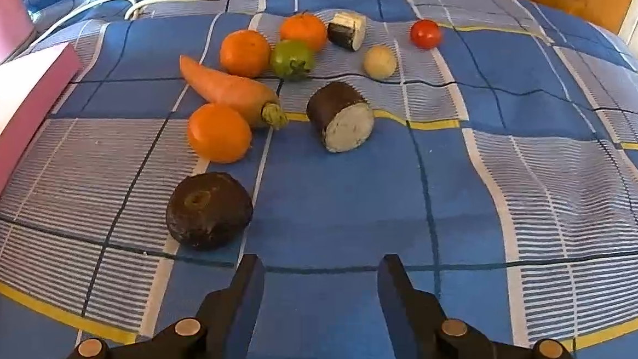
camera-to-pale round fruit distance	239 millimeters
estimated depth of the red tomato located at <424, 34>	269 millimeters
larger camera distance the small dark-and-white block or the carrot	The small dark-and-white block
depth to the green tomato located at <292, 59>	232 millimeters
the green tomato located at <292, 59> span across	33 millimeters
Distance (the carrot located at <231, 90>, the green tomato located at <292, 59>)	54 millimeters
